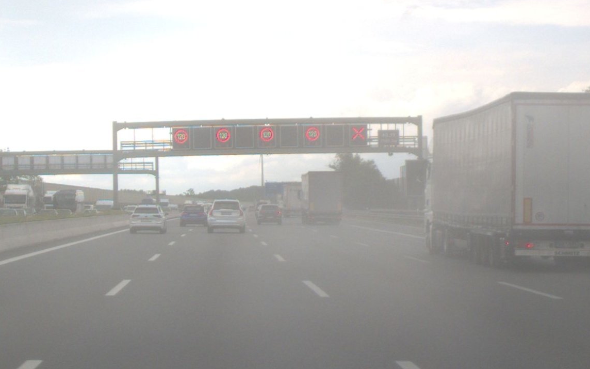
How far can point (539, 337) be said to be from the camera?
20397 millimetres

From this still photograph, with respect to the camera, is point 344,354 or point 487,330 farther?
point 487,330

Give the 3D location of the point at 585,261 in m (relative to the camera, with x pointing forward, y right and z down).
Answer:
(38.40, 6.27, 1.66)

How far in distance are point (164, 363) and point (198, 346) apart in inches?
80.0

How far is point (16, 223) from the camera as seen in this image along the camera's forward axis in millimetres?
56267

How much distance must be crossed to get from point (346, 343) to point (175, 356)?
253 centimetres

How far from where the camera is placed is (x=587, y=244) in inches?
1515

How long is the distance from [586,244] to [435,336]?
1835 cm

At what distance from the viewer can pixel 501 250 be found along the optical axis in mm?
42919

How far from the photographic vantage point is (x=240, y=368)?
16336 mm

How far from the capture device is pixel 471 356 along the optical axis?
1793 centimetres

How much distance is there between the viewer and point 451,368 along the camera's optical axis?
1670cm

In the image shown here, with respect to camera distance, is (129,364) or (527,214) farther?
(527,214)

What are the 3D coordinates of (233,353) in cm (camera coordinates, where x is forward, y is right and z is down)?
(1819, -63, 173)

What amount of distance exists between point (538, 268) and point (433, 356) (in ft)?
68.3

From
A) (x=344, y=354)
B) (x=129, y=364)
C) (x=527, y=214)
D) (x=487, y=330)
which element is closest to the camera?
(x=129, y=364)

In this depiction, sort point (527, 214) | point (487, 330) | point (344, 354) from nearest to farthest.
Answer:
point (344, 354) → point (487, 330) → point (527, 214)

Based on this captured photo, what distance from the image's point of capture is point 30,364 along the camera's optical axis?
16.7 meters

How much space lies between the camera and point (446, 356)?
18.0 meters

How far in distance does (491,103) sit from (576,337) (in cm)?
1840

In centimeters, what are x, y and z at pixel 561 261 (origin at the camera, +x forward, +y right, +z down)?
(3844, 576, 166)

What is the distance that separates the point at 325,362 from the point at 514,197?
71.8ft
